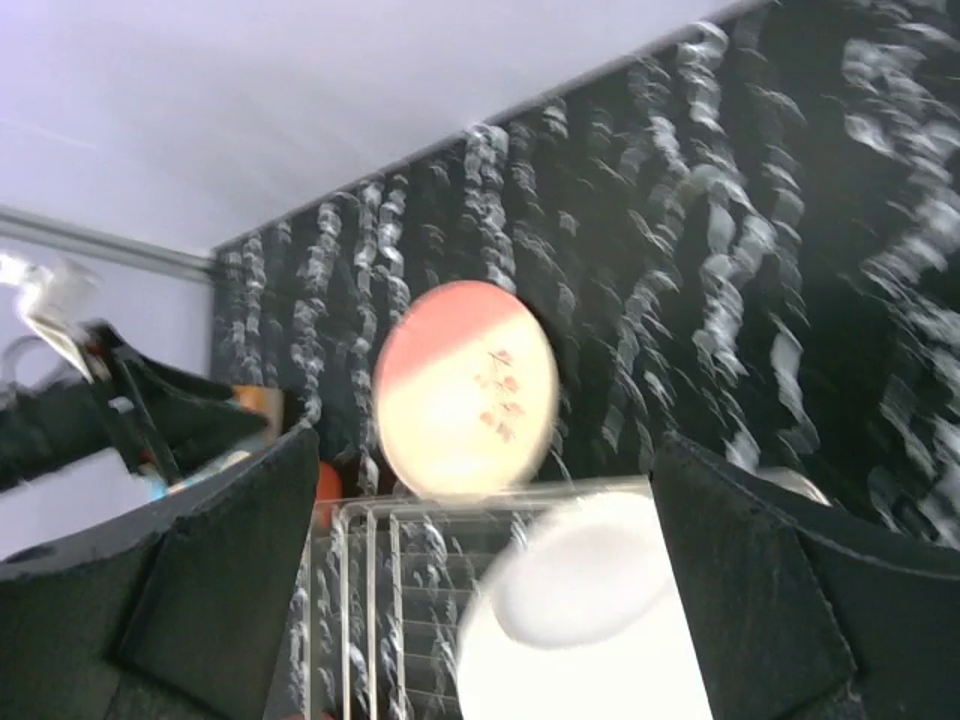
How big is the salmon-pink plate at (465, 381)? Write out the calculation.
Actual size ≈ 20.3 cm
Edges: (465, 281), (465, 497)
Size in pixels = 497 − 281 = 216 px
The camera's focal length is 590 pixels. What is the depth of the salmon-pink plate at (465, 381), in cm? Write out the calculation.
Distance from the camera = focal length × actual size / size in pixels = 590 × 20.3 / 216 = 55.4 cm
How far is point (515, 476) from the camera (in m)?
0.504
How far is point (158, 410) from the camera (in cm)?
38.6
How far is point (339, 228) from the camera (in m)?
0.703
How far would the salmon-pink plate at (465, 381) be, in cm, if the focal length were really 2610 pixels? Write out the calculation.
Distance from the camera = focal length × actual size / size in pixels = 2610 × 20.3 / 216 = 245.3 cm
